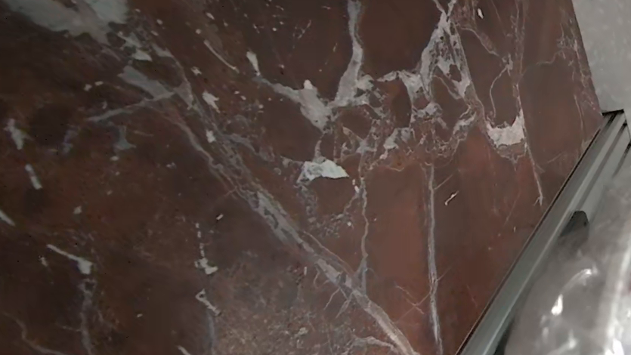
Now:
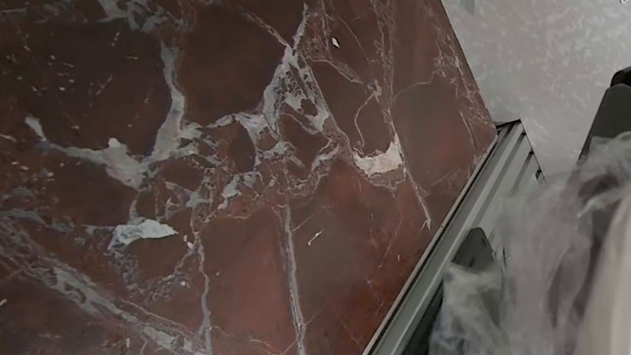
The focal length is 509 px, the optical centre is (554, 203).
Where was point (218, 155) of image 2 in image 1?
[383, 108]
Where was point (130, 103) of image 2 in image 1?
[322, 50]
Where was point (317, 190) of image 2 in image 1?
[455, 153]
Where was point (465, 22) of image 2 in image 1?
[583, 7]
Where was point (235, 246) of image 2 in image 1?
[390, 196]
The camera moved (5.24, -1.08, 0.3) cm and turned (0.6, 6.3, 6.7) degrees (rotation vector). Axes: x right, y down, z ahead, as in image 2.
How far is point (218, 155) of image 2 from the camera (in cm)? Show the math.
Same point in image 1: (383, 108)
Lens distortion: small
Corrected for the turn = (383, 108) rotated by (-0.6, -6.3, -6.7) degrees = (308, 134)
Parallax in x = 308 - 218 = 90 px
Pixels from centre = 308 - 554 = -246 px
Depth = (focal length * move right - pixels from centre * move ahead) / parallax = (509 * 5.24 - (-246) * 0.3) / 90 = (2667.16 - (-73.8)) / 90 = 2740.96 / 90 = 30.5 cm
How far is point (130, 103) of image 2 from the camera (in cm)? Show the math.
Same point in image 1: (322, 50)
Lens distortion: small, but non-square pixels can throw off triangulation
Depth: about 25.9 cm
